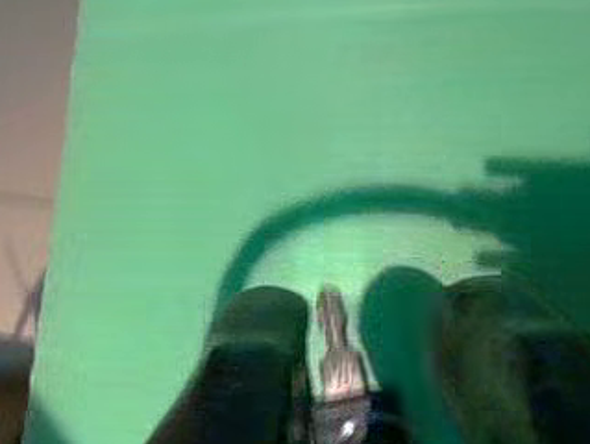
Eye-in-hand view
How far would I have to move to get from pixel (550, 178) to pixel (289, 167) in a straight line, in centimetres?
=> 5 cm
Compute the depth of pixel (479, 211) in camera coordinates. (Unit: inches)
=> 6 in
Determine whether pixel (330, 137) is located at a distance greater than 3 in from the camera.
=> yes
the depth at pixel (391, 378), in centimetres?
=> 15 cm
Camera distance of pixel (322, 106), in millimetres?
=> 164 mm
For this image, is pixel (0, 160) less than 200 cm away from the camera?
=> yes
